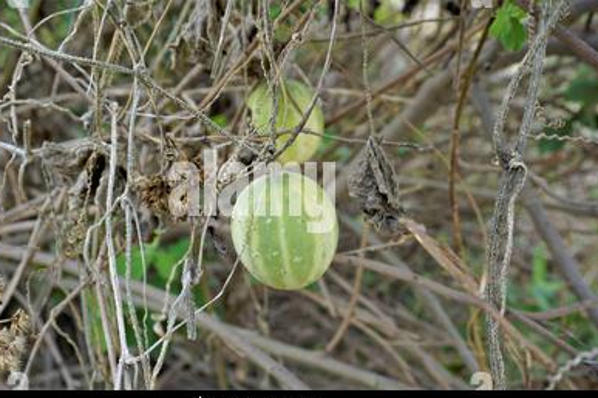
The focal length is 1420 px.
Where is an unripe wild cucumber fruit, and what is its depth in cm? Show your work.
Location: (285, 230)
Edges: (272, 173), (297, 289)
Apparent span = √((297 - 272)² + (289 - 173)²) = 119 px
Physical span ≈ 5.4 cm
Depth = focal length × physical span / apparent span = 1420 × 5.4 / 119 = 64.4 cm
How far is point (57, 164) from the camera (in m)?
0.733
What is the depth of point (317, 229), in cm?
64.9
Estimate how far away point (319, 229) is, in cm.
64.9
